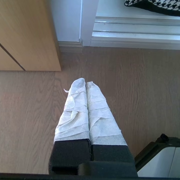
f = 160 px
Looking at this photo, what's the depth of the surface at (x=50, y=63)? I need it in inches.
Approximately 24.4 inches.

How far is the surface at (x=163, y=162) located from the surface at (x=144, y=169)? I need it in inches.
Approximately 2.1 inches.

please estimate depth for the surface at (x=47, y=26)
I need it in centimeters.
Approximately 38.2 centimeters.

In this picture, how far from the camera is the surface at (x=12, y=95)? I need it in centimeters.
Approximately 68.9 centimeters.

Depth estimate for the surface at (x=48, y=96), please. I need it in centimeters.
Approximately 71.4 centimeters.

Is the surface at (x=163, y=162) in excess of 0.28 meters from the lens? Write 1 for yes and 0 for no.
1

